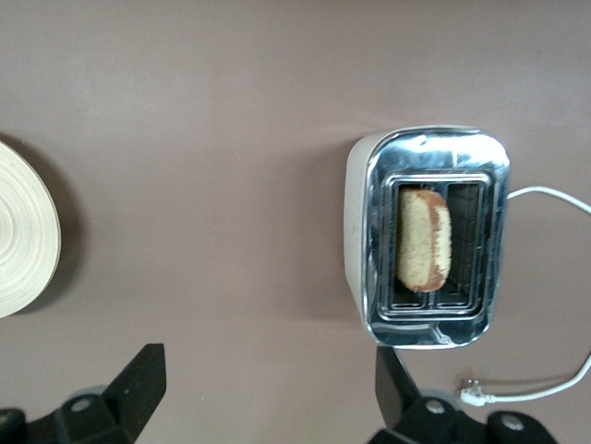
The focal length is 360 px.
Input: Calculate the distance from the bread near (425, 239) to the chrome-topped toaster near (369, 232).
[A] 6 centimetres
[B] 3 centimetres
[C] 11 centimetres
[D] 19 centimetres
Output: A
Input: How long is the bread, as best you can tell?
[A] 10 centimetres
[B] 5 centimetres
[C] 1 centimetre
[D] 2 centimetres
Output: A
